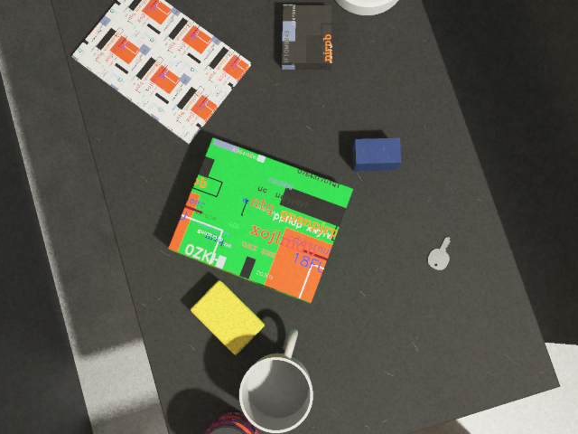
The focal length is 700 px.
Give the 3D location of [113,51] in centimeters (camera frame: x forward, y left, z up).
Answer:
(101.5, 25.4, 24.0)

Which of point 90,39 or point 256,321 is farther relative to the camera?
point 90,39

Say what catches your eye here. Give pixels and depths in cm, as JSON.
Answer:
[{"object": "sponge", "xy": [228, 317], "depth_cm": 92.9}, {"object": "key", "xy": [439, 256], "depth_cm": 97.5}, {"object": "mug", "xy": [276, 391], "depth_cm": 94.9}, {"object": "box", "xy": [307, 37], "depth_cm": 99.5}]

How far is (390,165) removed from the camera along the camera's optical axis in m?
0.968

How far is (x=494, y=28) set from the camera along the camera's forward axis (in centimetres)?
126.5

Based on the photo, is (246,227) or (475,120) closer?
(246,227)

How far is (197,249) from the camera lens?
0.922 m

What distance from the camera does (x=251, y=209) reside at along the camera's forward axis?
0.929m

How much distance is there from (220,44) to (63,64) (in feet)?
2.947

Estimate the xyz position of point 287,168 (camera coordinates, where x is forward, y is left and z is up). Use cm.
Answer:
(93.7, 0.2, 6.4)

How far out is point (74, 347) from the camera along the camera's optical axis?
1665 mm

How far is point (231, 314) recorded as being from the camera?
0.929 m

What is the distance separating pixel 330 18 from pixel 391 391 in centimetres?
52.4

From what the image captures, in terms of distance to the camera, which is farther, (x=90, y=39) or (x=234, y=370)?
(x=90, y=39)

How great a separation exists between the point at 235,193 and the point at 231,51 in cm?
22.4

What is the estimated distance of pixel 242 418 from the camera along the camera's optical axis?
0.907 metres

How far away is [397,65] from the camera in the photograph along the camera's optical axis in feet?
3.341

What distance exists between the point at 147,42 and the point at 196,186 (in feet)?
0.796
